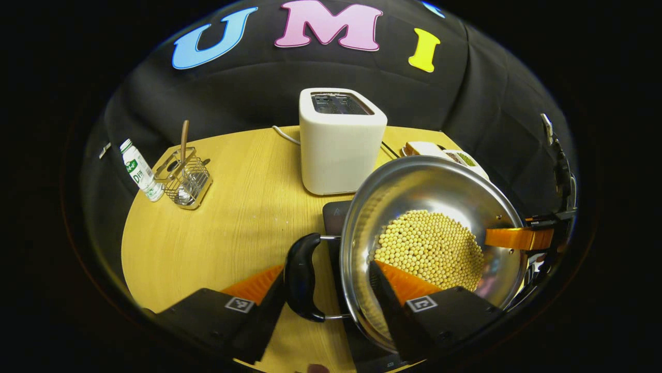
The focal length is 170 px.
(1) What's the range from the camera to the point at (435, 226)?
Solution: Maybe 19.6 centimeters.
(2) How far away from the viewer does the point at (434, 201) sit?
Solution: That's 21.1 centimeters.
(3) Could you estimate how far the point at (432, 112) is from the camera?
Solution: 62.3 centimeters, roughly.
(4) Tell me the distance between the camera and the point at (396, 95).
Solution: It's roughly 53.7 centimeters from the lens.
